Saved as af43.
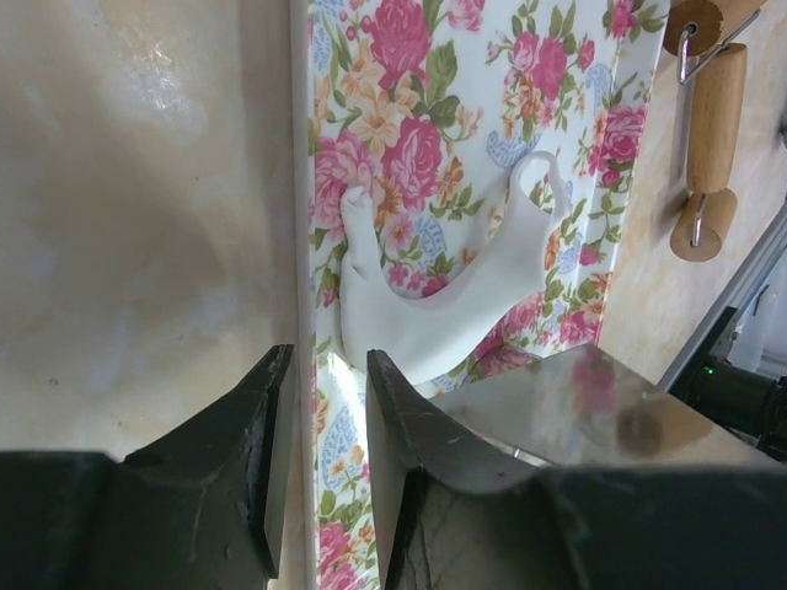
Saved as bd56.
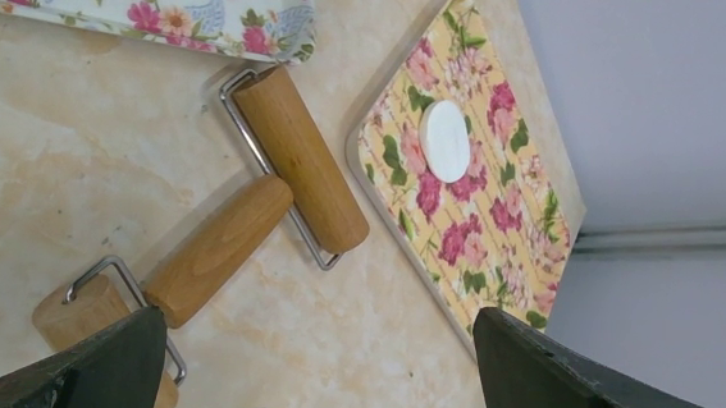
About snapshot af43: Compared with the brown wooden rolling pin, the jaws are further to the left in the image.
